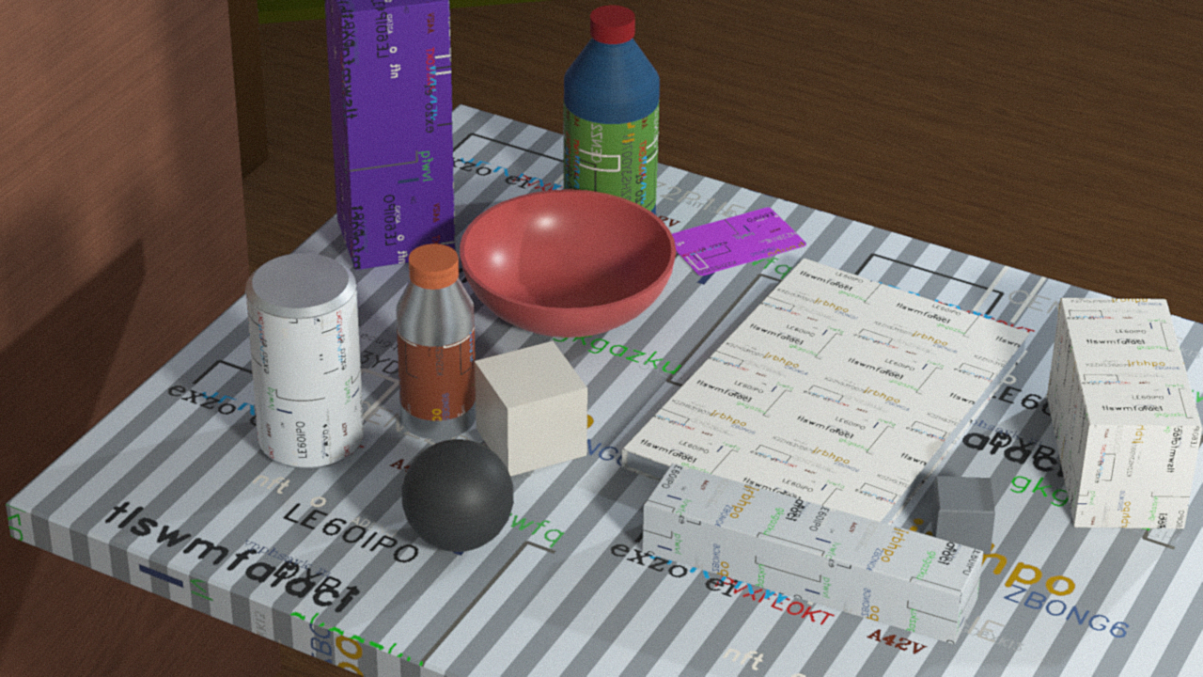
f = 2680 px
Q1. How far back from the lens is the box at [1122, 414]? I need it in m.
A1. 1.59 metres

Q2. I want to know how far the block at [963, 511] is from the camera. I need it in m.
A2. 1.58 metres

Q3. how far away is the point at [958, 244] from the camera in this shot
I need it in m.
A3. 3.10 metres

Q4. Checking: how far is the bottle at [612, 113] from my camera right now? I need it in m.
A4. 1.81 metres

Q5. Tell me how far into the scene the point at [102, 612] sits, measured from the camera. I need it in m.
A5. 2.19 metres

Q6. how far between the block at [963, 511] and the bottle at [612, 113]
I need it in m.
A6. 0.40 metres

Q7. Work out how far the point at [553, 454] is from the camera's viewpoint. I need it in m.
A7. 1.66 metres

